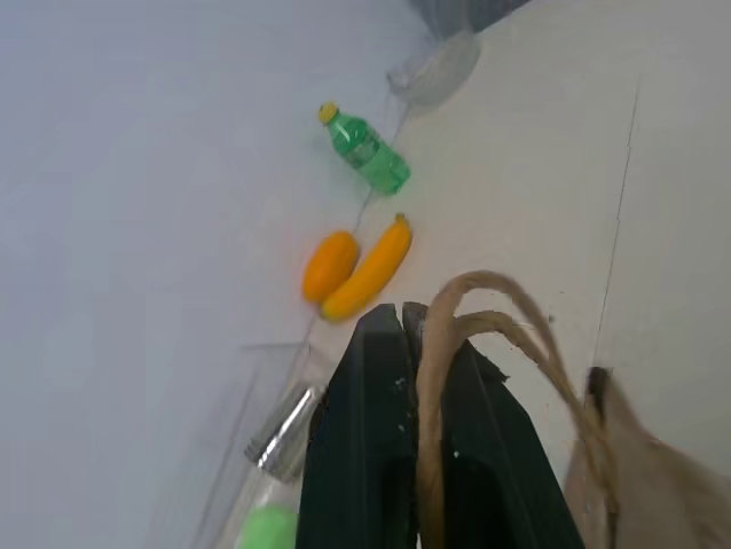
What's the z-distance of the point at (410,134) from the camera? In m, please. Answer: 0.772
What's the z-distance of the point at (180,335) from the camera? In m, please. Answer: 0.535
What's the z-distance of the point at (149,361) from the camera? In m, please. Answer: 0.511
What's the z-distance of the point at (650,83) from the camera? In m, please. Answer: 0.429
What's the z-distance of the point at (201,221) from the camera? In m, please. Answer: 0.572
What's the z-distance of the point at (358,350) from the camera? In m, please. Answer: 0.073
